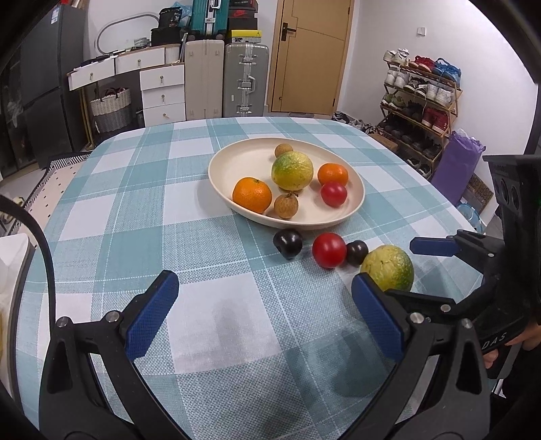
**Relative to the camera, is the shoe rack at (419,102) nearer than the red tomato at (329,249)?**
no

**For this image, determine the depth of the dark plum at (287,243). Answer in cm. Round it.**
roughly 22 centimeters

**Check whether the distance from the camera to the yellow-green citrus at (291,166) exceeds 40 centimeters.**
no

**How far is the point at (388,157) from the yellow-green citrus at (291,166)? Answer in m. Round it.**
roughly 0.41 meters

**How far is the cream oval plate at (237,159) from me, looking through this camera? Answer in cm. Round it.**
roughly 36 centimeters

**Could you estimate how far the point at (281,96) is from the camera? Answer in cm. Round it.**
roughly 233 centimeters

